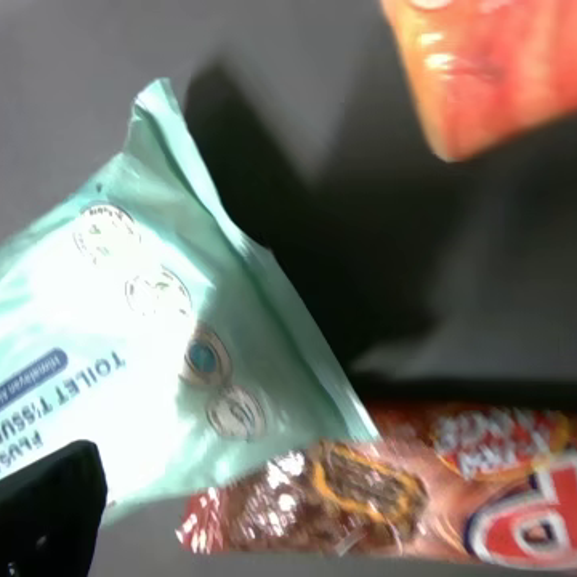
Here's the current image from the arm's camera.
required lateral move for the red wrapper at pixel (470, 488): Right
required lateral move for the pale green packet at pixel (125, 337): Left
forward gap from the jaw tips along the gripper's axis to the red wrapper at pixel (470, 488): 2 centimetres
